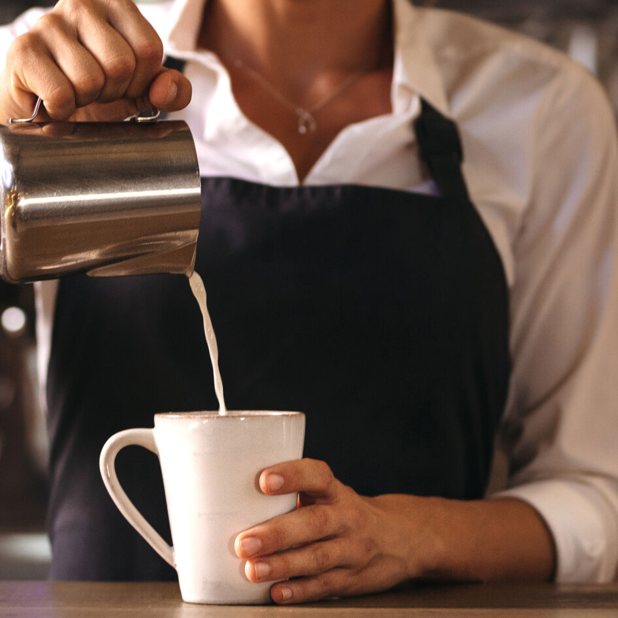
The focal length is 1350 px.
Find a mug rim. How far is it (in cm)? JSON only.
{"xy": [228, 413], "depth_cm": 79.6}
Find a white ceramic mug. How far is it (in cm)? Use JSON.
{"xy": [211, 493], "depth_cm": 76.1}
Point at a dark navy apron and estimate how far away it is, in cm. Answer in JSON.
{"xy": [289, 342], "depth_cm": 101.2}
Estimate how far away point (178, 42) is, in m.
1.092
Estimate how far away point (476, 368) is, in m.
1.057
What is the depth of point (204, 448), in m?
0.756
